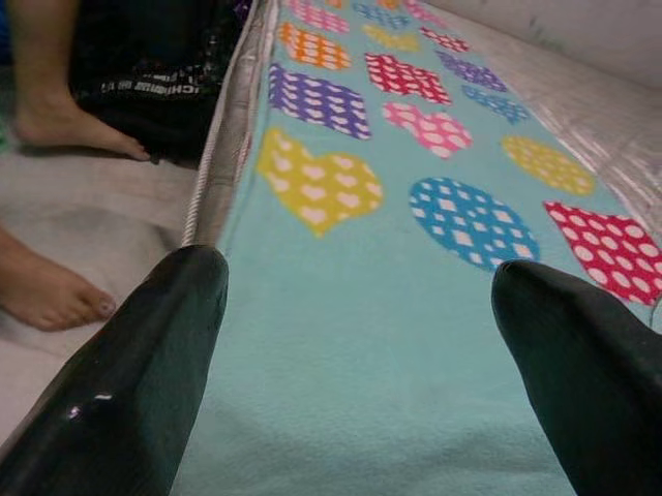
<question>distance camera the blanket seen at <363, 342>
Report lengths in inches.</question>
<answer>9.2 in from the camera.</answer>
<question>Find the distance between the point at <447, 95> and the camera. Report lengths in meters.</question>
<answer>Roughly 0.633 m.</answer>
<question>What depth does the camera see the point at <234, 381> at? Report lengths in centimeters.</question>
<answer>Roughly 19.2 cm.</answer>
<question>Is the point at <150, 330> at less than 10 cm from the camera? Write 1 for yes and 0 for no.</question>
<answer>1</answer>
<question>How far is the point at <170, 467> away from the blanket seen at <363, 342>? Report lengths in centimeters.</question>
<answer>That's roughly 17.1 cm.</answer>
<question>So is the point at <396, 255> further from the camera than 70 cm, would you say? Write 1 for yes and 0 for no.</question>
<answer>0</answer>
